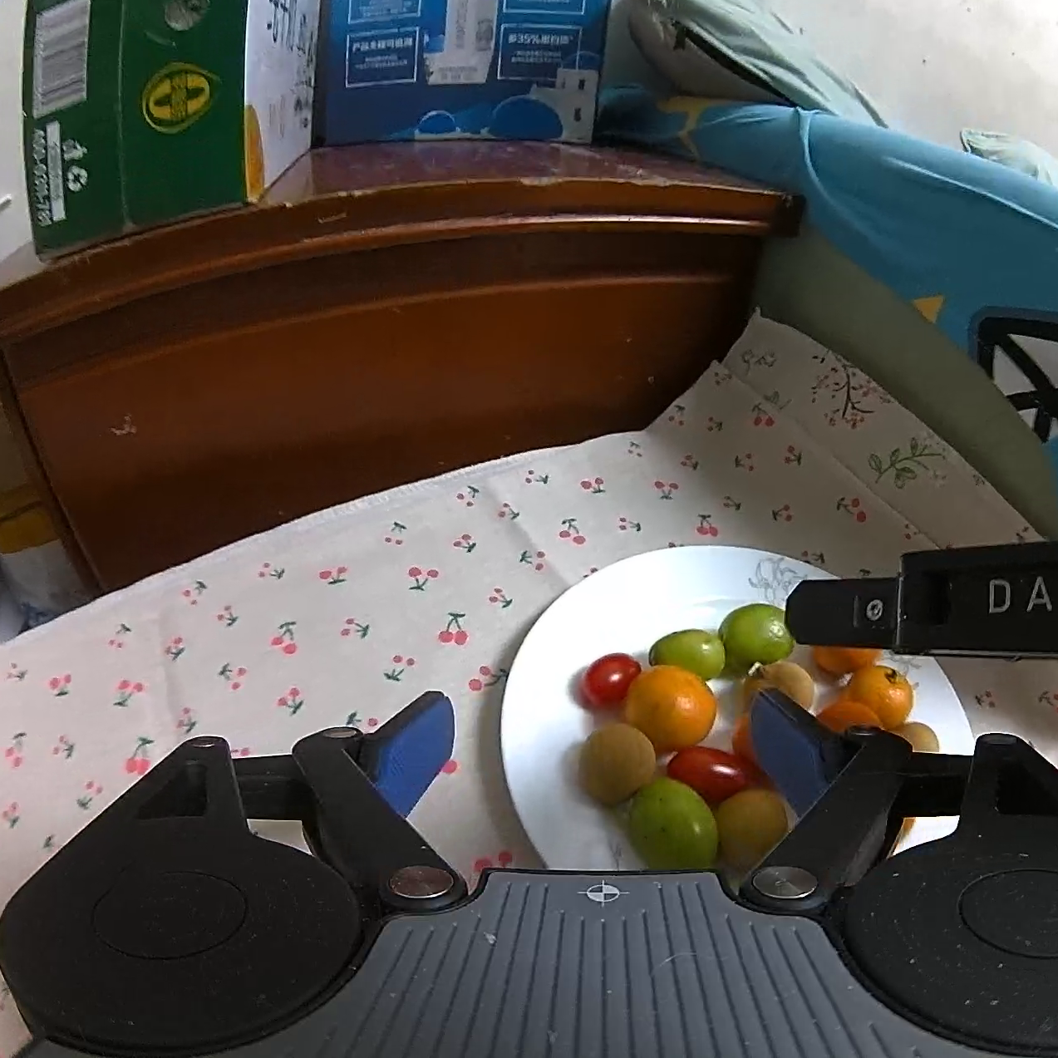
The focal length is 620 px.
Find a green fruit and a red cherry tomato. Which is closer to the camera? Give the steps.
Green fruit: at (675, 834), depth ~ 18.5 cm
Red cherry tomato: at (605, 681), depth ~ 23.5 cm
Depths: 18.5 < 23.5
Answer: green fruit
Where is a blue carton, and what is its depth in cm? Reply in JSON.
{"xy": [425, 58], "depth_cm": 36.7}
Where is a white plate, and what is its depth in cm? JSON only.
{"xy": [642, 598], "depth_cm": 28.2}
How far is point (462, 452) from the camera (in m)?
0.364
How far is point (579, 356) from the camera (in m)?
0.354
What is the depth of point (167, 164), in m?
0.173
